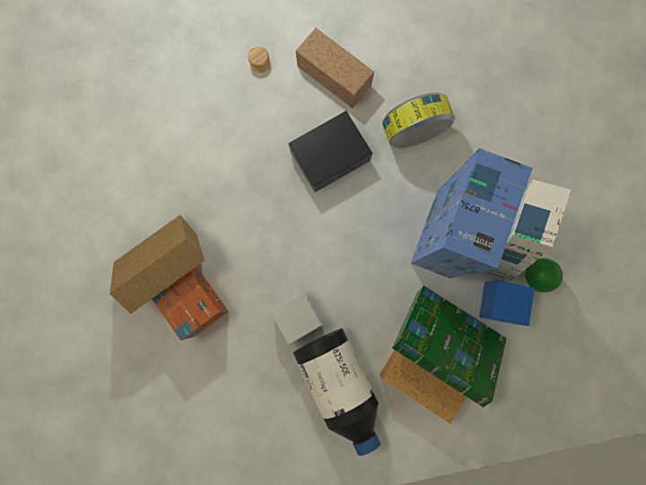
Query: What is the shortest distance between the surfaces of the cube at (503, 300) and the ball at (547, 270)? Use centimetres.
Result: around 0.6cm
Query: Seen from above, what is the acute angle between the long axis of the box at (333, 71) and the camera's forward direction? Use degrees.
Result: around 48 deg
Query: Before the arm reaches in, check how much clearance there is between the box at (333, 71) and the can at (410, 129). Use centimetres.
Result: around 4.8cm
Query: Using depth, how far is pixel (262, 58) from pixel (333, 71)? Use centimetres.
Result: around 10.0cm
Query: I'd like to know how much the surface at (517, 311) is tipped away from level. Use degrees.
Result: around 0 deg
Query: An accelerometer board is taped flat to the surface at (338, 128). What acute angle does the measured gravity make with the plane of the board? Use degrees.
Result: around 90 deg
